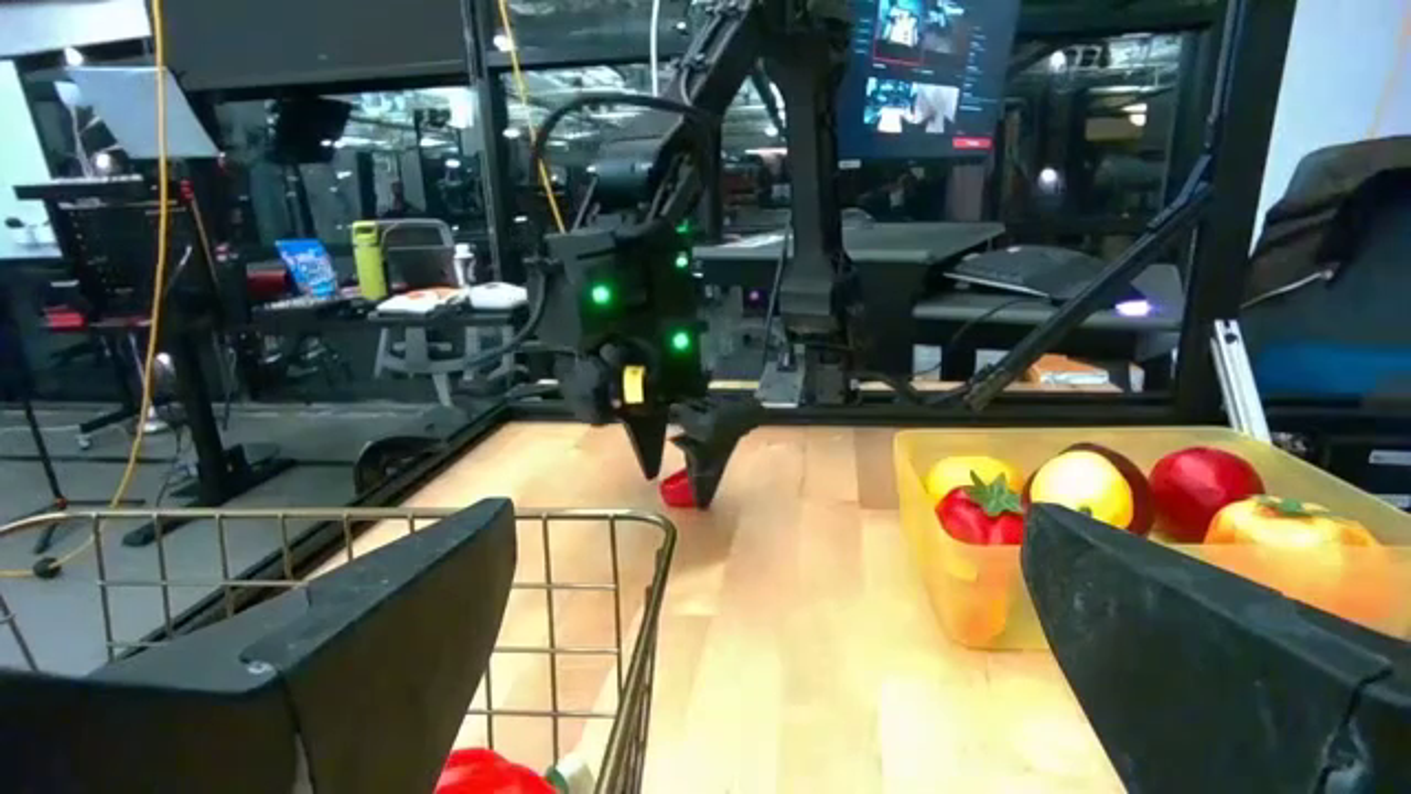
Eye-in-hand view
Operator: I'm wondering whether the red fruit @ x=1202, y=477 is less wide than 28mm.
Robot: Nope
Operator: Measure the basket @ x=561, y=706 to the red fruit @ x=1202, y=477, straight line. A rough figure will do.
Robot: 373mm
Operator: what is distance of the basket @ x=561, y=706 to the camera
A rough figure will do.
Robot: 363mm
